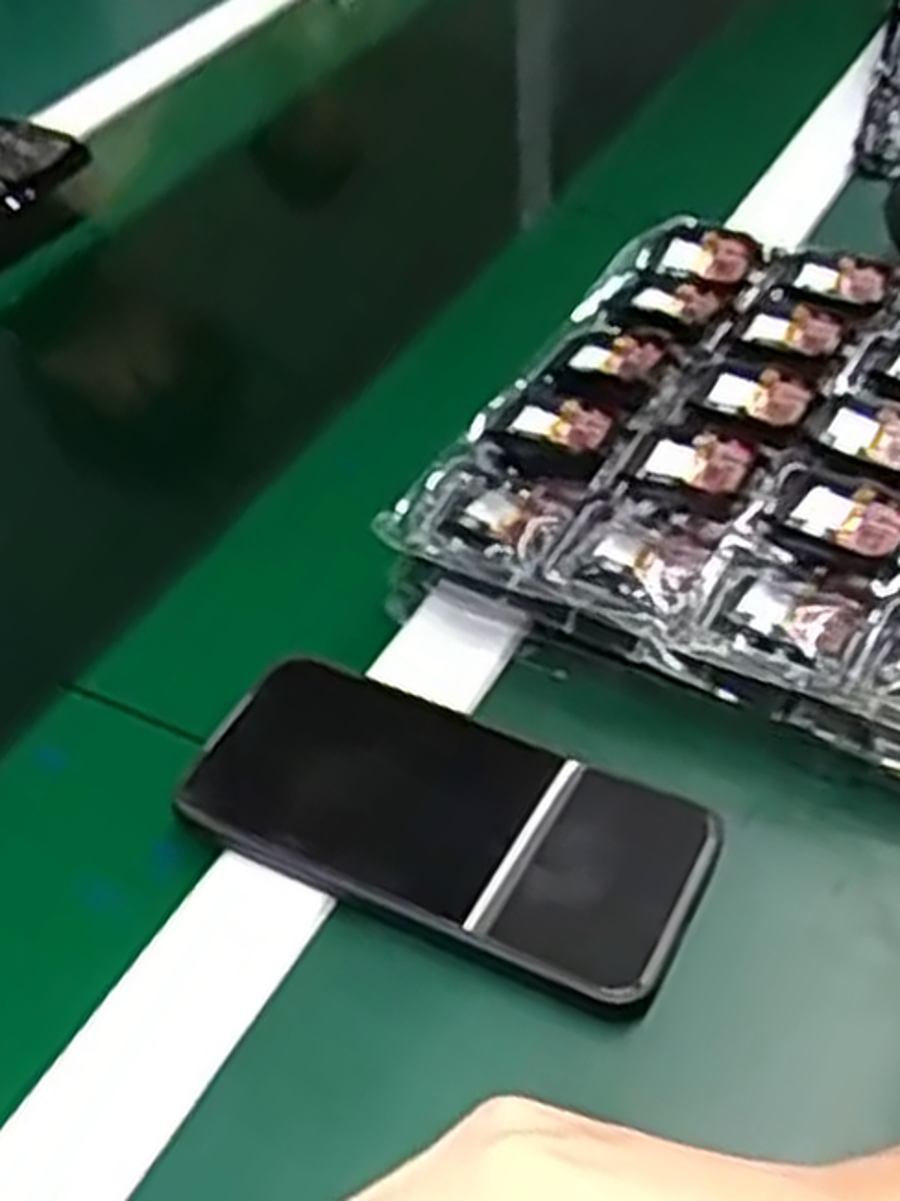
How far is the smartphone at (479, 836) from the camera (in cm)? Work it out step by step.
Edge pixels: (224, 720), (689, 923)
Real span across the view ≈ 15.9 cm
Span in the image = √((689 − 224)² + (923 − 720)²) = 507 px
Focal length ≈ 1420 px
Depth = focal length × real span ÷ span in the image = 1420 × 15.9 ÷ 507 = 44.5 cm
